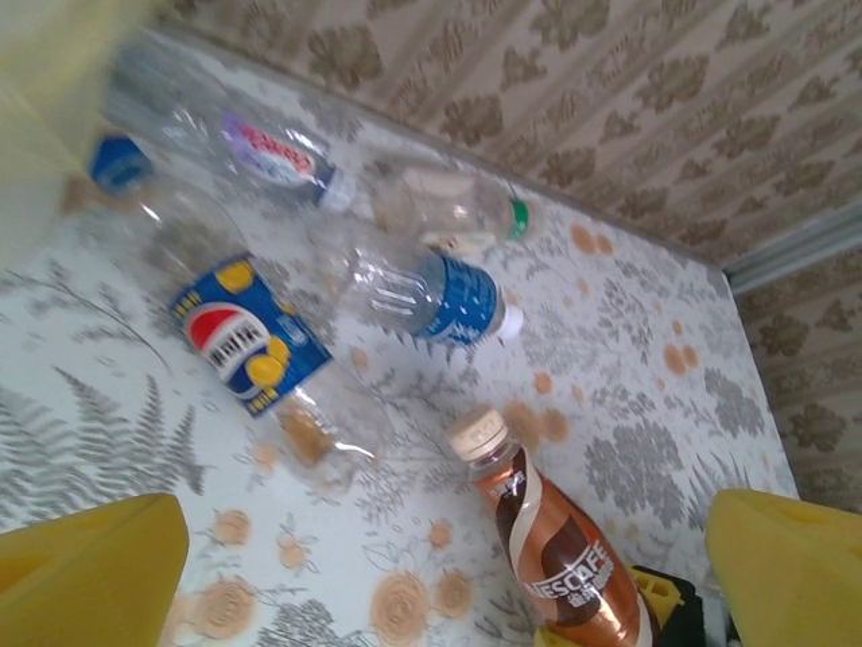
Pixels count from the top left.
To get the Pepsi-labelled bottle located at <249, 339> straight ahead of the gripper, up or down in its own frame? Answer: It's down.
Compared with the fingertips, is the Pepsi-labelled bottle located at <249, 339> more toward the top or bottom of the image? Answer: The Pepsi-labelled bottle located at <249, 339> is nearer the top of the image than the fingertips.
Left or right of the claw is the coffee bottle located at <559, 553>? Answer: Pretty sure it's right.
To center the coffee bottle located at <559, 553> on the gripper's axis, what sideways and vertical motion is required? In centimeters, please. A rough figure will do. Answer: Go 6 centimeters right and 16 centimeters down.
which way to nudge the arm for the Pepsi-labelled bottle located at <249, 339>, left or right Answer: Going by the photo, left.
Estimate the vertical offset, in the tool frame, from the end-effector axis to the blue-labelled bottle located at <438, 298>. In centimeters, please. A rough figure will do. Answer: Move the gripper 7 centimeters down.
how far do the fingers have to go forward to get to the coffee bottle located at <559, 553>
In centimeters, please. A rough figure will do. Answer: Around 13 centimeters forward.
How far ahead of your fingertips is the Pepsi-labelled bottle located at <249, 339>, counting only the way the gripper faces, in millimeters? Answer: Close to 174 millimeters.
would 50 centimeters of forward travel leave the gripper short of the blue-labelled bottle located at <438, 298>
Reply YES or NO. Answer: NO
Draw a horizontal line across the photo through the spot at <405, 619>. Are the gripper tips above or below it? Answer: The gripper tips appear above the spot at <405, 619> in the photo.
